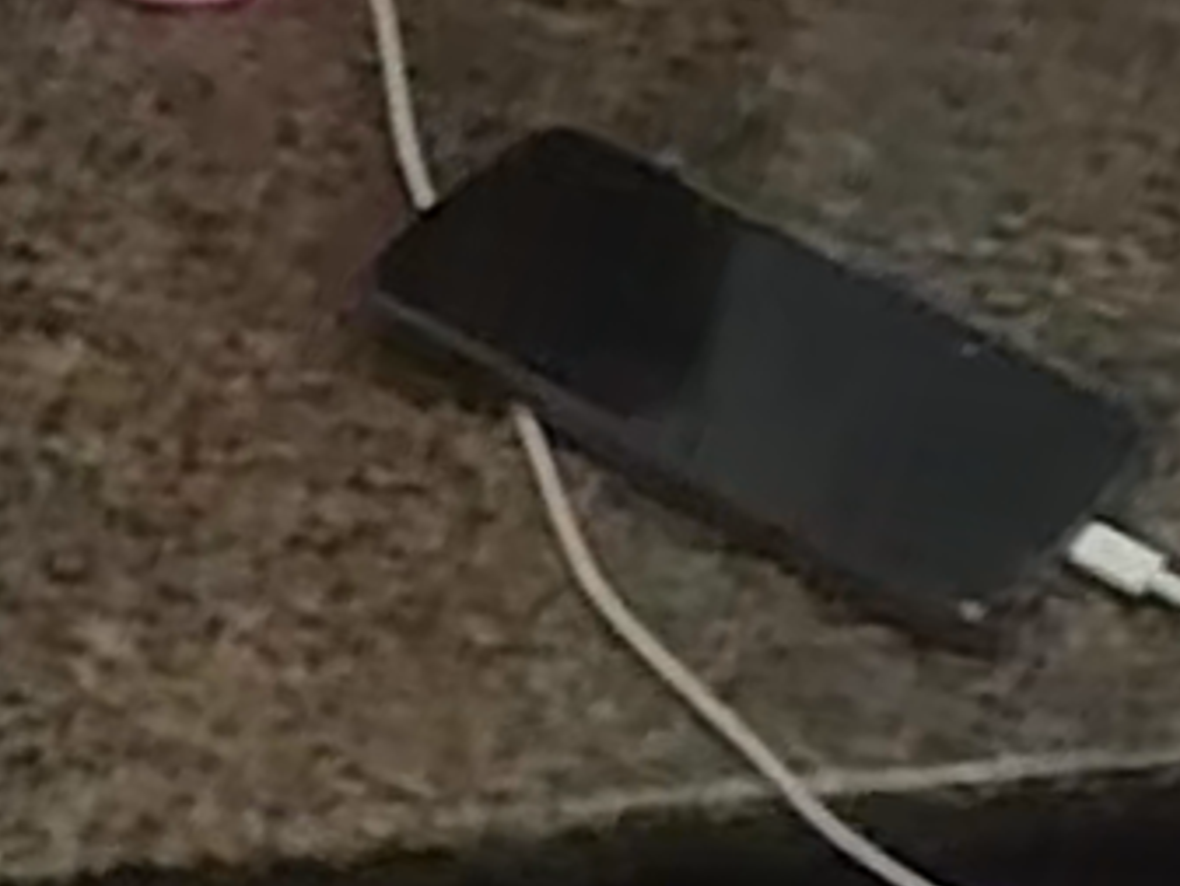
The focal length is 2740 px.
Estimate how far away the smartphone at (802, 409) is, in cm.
61.4
